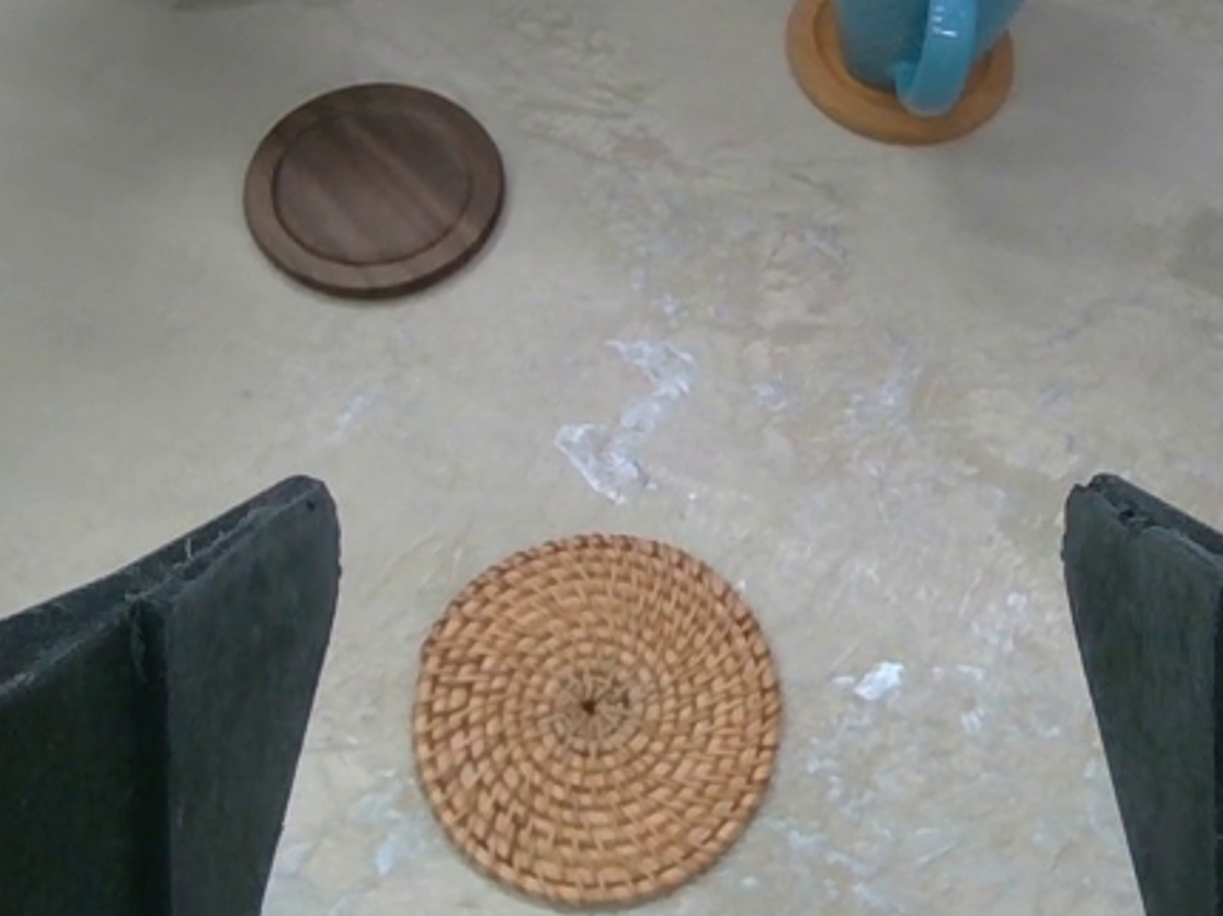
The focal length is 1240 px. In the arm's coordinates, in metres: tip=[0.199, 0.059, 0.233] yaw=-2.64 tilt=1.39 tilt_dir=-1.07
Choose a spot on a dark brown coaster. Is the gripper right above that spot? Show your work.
Dark brown coaster: at (374, 189)
Where the gripper would land: (666, 804)
Error right in the picture ≈ -0.108 m
Error up in the picture ≈ 0.204 m
Picture right, in the arm's axes = (cos(yaw), sin(yaw)) = (cos(-2.64), sin(-2.64)) = (-0.877, -0.481)
Picture up, in the arm's axes = (-sin(yaw), cos(yaw)) = (0.481, -0.877)
Move = error right · picture right + error up · picture up = -0.108 · (-0.877, -0.481) + 0.204 · (0.481, -0.877) = (0.193, -0.127) m
New position = tip + move = (0.199, 0.059) + (0.193, -0.127) = (0.392, -0.068) m
Length of the move = √(0.193² + (-0.127)²) = 0.231 m
Lined up (within 0.02 m)? 0.231 ≥ 0.02, so no
